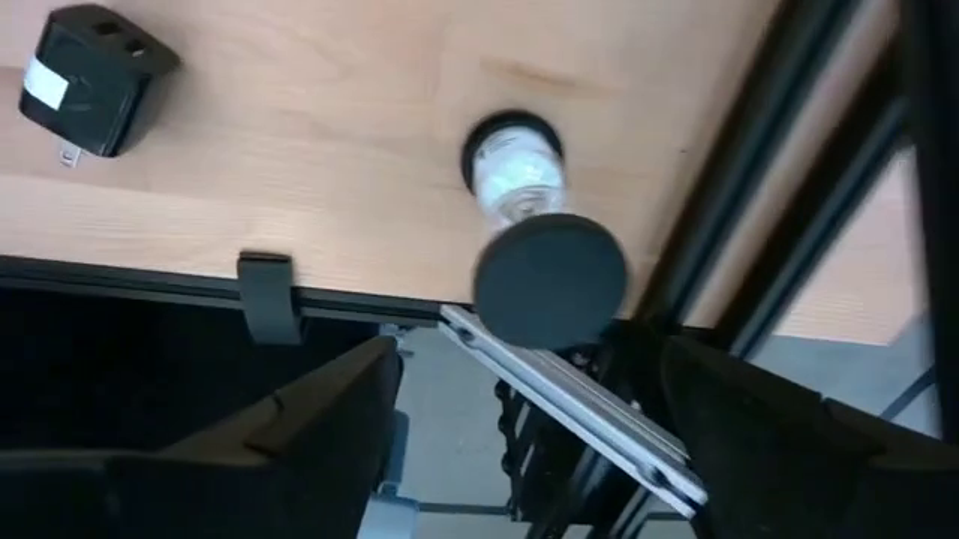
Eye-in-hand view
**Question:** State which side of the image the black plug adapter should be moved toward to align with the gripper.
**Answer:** right

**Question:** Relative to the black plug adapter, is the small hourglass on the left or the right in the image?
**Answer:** right

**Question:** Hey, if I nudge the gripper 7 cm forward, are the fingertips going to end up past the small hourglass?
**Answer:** Yes.

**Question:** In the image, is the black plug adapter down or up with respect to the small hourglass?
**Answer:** up

